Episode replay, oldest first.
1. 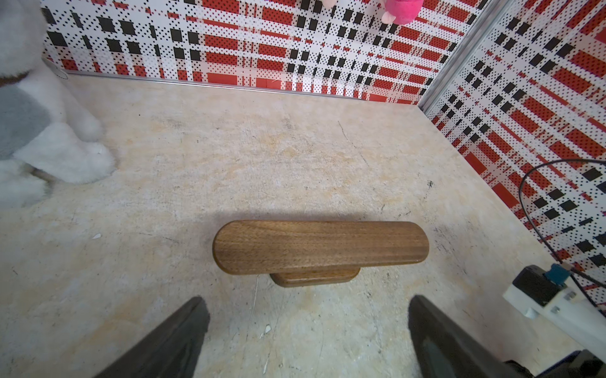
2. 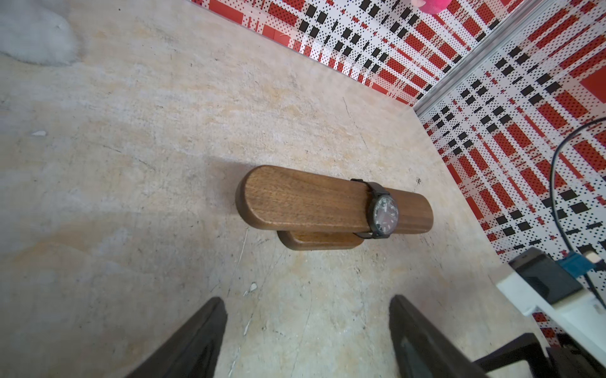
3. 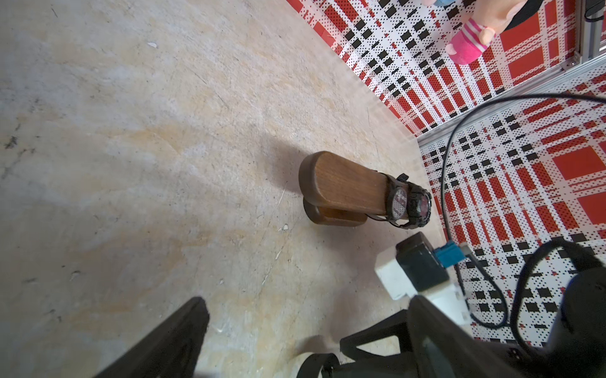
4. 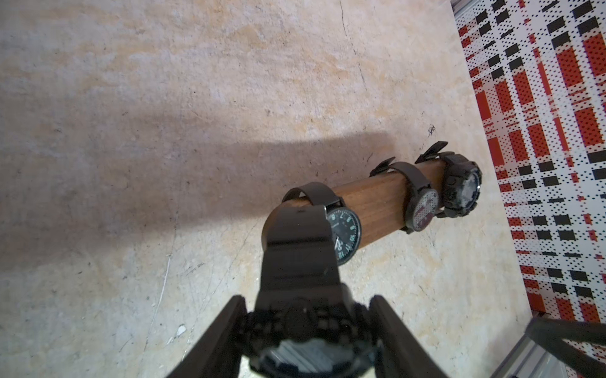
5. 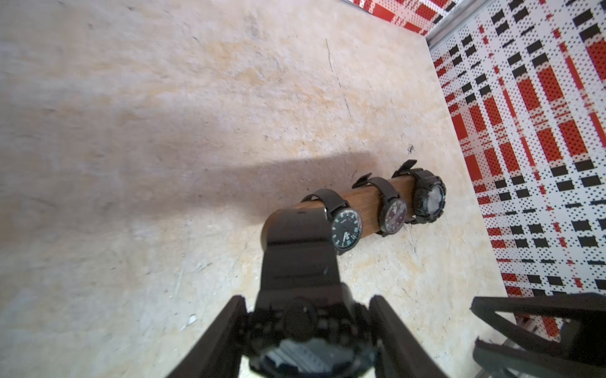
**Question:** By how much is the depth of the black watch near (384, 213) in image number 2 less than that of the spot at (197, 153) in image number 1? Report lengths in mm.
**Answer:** 135 millimetres

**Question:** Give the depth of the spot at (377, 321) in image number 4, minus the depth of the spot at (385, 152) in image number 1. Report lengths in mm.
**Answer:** -432 millimetres

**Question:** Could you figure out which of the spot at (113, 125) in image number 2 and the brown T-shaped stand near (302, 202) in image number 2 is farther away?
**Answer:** the spot at (113, 125) in image number 2

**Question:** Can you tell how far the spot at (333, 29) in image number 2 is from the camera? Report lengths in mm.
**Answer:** approx. 534 millimetres

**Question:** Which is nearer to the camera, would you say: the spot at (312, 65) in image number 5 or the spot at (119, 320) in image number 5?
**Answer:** the spot at (119, 320) in image number 5

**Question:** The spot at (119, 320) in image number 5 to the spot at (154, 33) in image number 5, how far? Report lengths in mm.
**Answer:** approx. 283 millimetres

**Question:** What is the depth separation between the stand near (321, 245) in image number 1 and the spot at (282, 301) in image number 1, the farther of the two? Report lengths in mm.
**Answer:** approx. 38 millimetres

